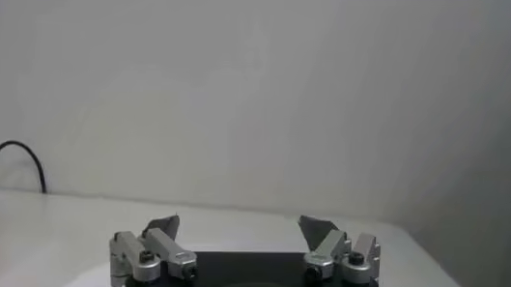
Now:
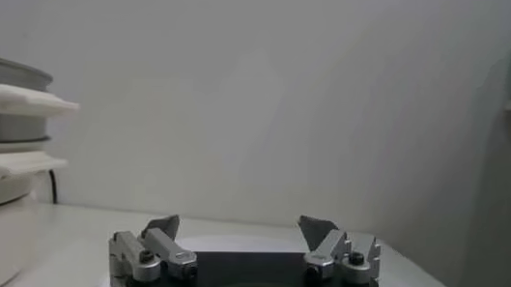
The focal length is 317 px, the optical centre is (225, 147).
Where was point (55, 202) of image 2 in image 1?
[44, 191]
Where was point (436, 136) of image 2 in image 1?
[478, 102]
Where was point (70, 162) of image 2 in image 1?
[52, 152]
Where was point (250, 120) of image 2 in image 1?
[244, 94]
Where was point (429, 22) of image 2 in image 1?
out of view
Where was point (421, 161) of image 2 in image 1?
[457, 134]
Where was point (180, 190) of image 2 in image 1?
[170, 176]
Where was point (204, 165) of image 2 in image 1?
[194, 148]
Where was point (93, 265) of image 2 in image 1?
[51, 277]
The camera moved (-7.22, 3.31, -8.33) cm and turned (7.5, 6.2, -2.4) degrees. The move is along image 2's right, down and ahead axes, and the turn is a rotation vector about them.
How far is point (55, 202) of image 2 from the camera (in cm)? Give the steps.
In image 1: (44, 191)
Lens distortion: small
With the camera's turn undone = (44, 191) rotated by (-7.5, -6.2, 2.4) degrees = (-13, 230)
Shift in x = -13 − 55 = -68 px
Pixels from centre = -13 − 225 = -238 px
Depth = (focal length × move right − pixels from centre × move ahead) / shift = (317 × (-7.22) − (-238) × (-8.33)) / (-68) = (-2288.74 − 1982.54) / (-68) = -4271.28 / (-68) = 62.8 cm
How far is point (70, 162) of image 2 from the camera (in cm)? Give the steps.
In image 1: (52, 152)
Lens distortion: small
With the camera's turn undone = (52, 152) rotated by (-7.5, -6.2, 2.4) degrees = (2, 187)
Shift in x = 2 − 70 = -68 px
Pixels from centre = 2 − 225 = -223 px
Depth = (focal length × move right − pixels from centre × move ahead) / shift = (317 × (-7.22) − (-223) × (-8.33)) / (-68) = (-2288.74 − 1857.59) / (-68) = -4146.33 / (-68) = 61.0 cm
